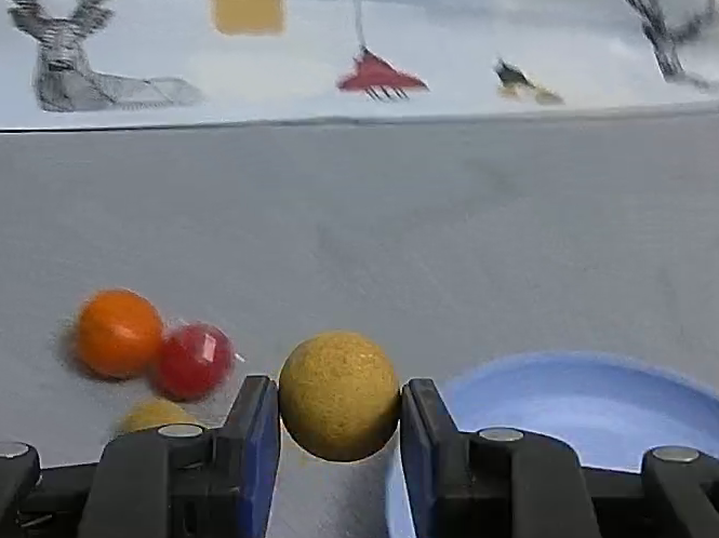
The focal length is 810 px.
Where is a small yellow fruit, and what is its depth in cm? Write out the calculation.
Pixel: (338, 394)
Edge pixels: (280, 397), (398, 397)
Apparent size = 398 - 280 = 118 px
Physical size: about 2.1 cm
Distance from the camera = focal length * physical size / apparent size = 810 * 2.1 / 118 = 14.4 cm
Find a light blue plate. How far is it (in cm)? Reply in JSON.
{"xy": [596, 408], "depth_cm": 34.7}
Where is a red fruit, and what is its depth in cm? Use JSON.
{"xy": [196, 360], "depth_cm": 32.5}
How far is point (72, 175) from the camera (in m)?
0.468
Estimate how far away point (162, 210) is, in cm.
45.3
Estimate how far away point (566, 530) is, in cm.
7.9
